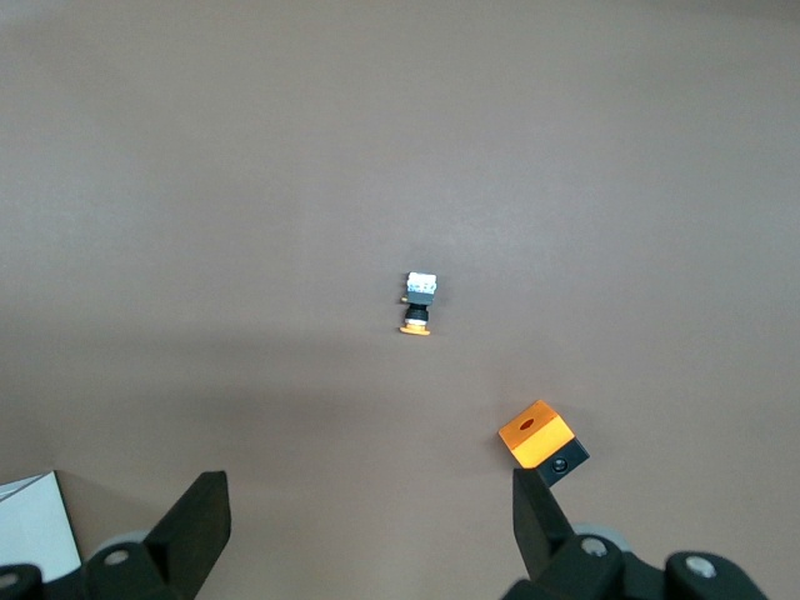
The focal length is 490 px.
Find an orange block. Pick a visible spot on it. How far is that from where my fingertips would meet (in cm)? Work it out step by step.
Where the fingertips would meet: pixel (371, 478), depth: about 16.4 cm
Orange block: pixel (538, 434), depth: about 56.8 cm
Forward = object depth - fingertip depth = 56.8 - 16.4 = 40.4 cm
Right of the fingertips: about 17.0 cm
Down from the fingertips: about 9.6 cm
Straight-line distance = sqrt(forward^2 + right^2 + down^2) = sqrt(40.4^2 + 17.0^2 + 9.6^2) = 44.9 cm
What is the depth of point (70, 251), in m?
0.612
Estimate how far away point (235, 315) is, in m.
0.623
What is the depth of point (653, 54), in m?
0.611
